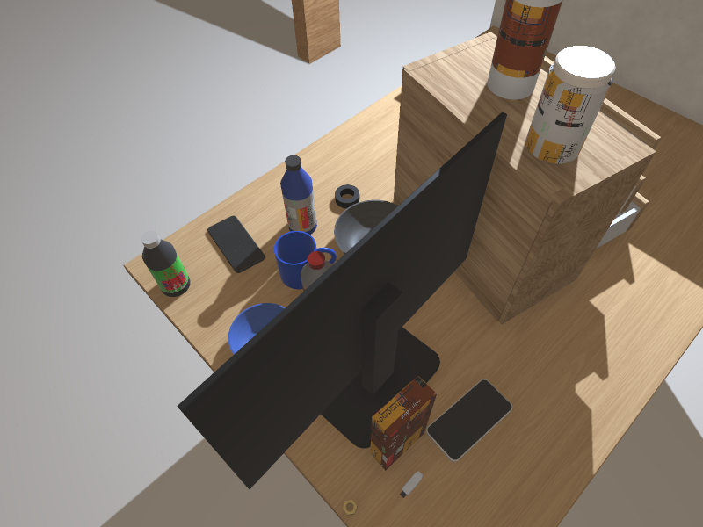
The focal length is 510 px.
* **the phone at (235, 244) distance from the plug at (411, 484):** 58.2 centimeters.
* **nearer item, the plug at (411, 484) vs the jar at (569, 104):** The jar.
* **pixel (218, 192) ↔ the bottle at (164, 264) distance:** 152.8 centimeters.
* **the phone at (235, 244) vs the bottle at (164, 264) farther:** The phone.
